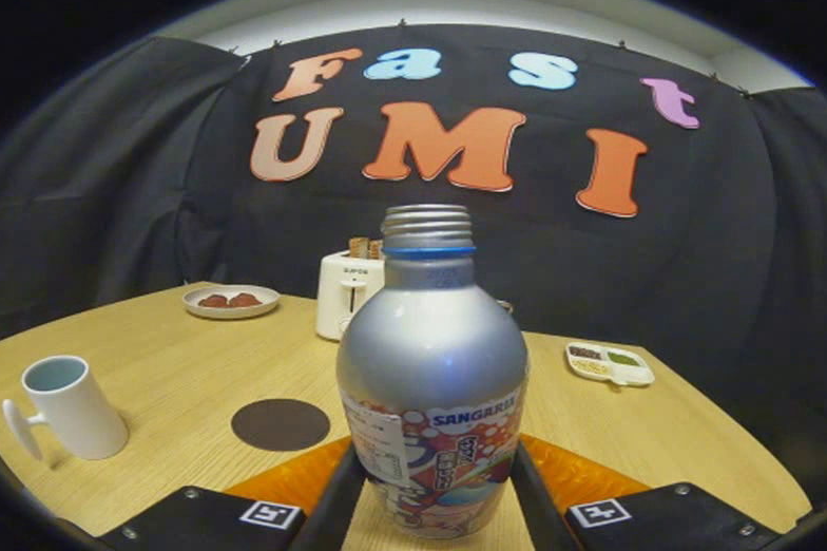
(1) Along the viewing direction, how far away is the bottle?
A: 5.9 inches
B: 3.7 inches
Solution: B: 3.7 inches
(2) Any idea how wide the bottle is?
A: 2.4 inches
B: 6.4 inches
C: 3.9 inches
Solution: A: 2.4 inches
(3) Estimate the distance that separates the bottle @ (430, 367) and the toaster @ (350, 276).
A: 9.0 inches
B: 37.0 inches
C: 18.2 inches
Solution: C: 18.2 inches
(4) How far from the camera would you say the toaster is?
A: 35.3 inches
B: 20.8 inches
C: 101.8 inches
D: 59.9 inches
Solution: B: 20.8 inches
